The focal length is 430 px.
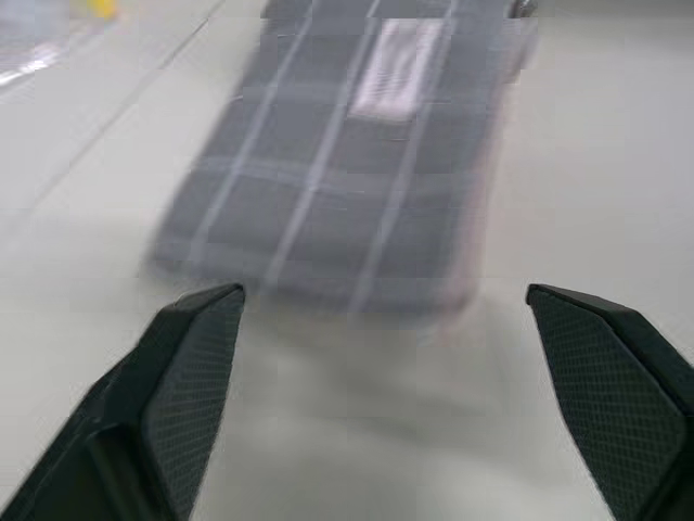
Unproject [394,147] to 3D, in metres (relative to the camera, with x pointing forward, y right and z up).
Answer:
(0.167, 0.018, 0.045)

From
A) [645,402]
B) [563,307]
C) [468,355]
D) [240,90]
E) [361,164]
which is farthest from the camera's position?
[240,90]

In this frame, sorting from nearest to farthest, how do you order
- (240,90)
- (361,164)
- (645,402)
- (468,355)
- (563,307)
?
(645,402) → (563,307) → (468,355) → (361,164) → (240,90)

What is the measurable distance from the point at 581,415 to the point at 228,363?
0.072 meters

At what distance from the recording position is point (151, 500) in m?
0.061

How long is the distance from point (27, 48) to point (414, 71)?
0.284m

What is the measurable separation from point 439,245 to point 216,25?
0.226 m

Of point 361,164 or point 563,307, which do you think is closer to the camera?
point 563,307

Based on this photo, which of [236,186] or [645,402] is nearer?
[645,402]

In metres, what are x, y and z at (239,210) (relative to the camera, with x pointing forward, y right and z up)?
(0.170, -0.043, 0.021)

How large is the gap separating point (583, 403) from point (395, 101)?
133mm

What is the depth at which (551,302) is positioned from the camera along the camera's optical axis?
0.095m

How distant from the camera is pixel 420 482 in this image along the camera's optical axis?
0.352 ft

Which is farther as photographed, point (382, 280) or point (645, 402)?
point (382, 280)

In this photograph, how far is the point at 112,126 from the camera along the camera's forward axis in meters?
0.242

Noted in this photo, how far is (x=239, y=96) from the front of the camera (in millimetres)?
214

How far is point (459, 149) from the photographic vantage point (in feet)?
0.530

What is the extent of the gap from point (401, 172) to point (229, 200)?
0.229 feet

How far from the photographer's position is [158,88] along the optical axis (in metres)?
0.252

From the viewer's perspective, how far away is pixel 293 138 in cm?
18.1

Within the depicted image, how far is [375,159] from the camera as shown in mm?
166

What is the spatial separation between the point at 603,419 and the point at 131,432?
0.246 ft

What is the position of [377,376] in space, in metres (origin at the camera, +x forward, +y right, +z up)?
(0.129, 0.009, -0.034)
